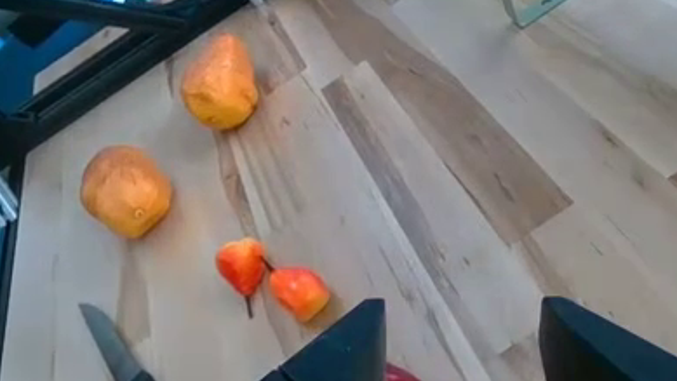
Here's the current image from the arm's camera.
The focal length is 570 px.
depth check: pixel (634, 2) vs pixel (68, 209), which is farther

Pixel (68, 209)

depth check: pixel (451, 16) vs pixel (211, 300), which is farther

Pixel (451, 16)

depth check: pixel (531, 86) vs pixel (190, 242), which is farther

Pixel (190, 242)

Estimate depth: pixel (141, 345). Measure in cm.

39.4 centimetres

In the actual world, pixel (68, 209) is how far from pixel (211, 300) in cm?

24.0 centimetres

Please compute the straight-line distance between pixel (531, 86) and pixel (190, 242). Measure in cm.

26.9 centimetres

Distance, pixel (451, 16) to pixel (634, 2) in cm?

14.0 centimetres

